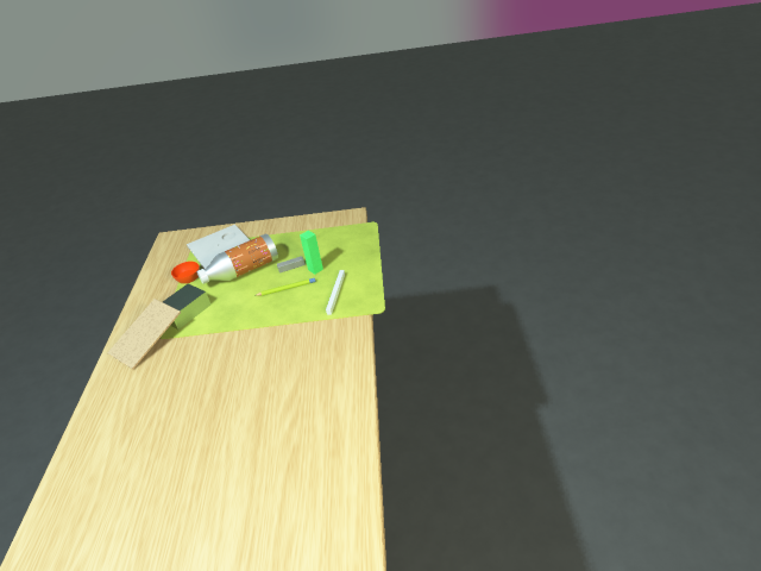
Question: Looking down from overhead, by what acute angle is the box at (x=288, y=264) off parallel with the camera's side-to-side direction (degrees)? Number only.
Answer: 21

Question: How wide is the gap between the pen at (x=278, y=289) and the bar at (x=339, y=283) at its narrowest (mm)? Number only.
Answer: 48

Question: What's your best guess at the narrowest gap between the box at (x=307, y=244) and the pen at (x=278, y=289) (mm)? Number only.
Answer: 19

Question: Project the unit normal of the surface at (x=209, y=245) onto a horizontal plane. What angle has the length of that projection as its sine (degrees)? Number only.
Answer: 0

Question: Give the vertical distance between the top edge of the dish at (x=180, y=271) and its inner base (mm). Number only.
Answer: 19

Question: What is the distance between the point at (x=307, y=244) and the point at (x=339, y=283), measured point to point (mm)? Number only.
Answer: 104

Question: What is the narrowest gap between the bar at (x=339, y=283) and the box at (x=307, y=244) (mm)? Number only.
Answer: 46

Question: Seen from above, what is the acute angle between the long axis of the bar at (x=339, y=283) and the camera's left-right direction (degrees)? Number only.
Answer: 81

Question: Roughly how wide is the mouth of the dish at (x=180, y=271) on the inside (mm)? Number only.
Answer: 58

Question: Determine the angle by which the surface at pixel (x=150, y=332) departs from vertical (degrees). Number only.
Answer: 73

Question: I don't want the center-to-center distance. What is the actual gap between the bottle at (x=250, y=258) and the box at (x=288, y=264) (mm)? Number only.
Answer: 20

